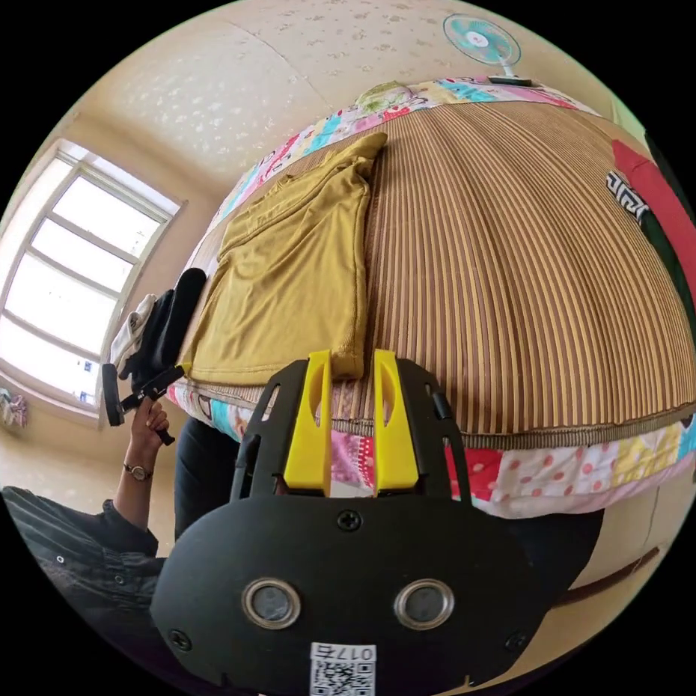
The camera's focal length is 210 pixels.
Input: Quick one: the point at [376, 304] nearer the lens than the point at [462, 286]? Return a boolean.
Output: false
Input: Report the depth value at the point at [468, 382]. Measure in centimetres. Round it. Answer in a sentence.
Output: Its depth is about 15cm.
Input: Seen from the camera, which is farther off, the point at [373, 224] or the point at [533, 418]? Answer in a sentence.
Output: The point at [373, 224] is the farther one.
